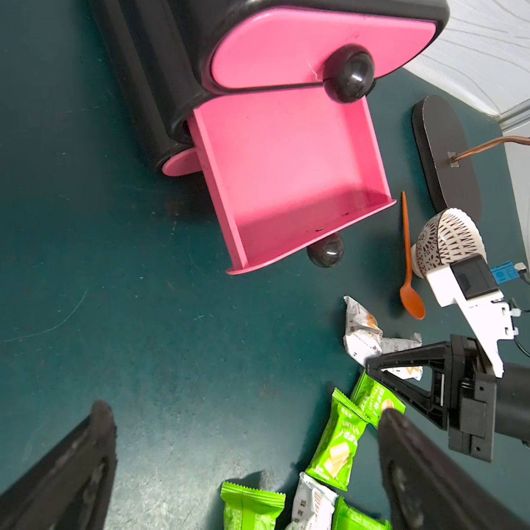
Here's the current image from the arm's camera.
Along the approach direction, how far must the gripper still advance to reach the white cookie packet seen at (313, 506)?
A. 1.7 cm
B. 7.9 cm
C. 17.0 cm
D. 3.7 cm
B
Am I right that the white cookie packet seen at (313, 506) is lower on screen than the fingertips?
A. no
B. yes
B
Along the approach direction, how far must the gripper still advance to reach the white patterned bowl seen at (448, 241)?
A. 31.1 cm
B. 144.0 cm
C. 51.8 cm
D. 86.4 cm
A
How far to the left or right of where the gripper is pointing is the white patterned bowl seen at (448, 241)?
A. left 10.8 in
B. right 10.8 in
B
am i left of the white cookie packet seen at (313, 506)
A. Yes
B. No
A
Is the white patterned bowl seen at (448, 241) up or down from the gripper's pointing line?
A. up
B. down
B
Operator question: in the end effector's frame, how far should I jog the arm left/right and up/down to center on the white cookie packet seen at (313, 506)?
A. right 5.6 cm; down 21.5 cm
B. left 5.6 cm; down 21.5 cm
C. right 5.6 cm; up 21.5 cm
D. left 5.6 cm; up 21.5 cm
A
